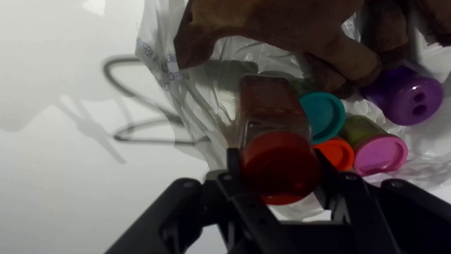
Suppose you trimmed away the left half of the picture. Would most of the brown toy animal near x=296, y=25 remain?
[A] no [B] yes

[B]

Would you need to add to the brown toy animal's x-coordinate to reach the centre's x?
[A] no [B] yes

[A]

